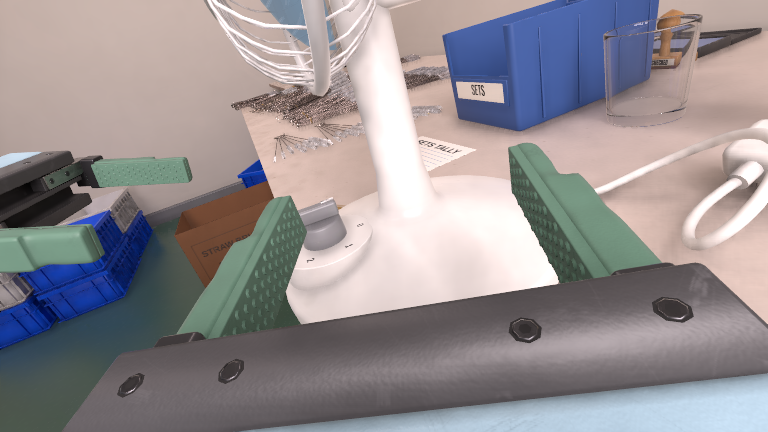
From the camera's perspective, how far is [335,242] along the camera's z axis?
0.250m

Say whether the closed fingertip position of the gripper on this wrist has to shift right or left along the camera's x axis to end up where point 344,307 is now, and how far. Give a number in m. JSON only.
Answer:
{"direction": "left", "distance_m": 0.030}

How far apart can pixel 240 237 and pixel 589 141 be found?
1.399 m

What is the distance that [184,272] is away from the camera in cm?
198.1

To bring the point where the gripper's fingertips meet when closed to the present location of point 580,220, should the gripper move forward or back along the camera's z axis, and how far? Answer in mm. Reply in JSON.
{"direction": "back", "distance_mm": 59}

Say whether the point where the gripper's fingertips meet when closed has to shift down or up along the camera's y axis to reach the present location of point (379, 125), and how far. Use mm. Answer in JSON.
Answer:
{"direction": "up", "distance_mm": 47}

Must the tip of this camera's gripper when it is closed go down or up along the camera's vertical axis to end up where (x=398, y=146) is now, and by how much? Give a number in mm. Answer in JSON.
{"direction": "up", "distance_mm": 35}

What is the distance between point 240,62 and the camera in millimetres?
2643

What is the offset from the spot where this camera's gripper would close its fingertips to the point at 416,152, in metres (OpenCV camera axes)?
(0.015, -0.032, 0.090)

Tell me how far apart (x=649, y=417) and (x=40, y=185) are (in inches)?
14.35

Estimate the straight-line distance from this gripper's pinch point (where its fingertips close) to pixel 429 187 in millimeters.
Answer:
106

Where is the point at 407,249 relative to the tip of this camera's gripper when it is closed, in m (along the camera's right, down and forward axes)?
(0.008, 0.031, 0.081)

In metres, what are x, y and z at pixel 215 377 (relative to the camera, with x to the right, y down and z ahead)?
(-0.030, 0.028, 0.065)

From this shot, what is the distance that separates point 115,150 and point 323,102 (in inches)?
91.41

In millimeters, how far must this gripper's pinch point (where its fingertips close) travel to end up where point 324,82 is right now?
67

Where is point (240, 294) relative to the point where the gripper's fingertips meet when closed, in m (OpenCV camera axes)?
(-0.048, 0.032, -0.047)

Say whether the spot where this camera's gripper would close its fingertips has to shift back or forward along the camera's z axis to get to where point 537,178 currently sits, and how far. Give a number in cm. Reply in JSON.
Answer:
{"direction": "back", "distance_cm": 3.6}

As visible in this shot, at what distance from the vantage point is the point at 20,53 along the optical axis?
2.203m

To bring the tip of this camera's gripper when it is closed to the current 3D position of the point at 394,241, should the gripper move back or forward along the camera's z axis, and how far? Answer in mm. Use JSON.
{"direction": "forward", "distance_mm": 89}

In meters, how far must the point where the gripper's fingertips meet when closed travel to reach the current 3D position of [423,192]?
0.100
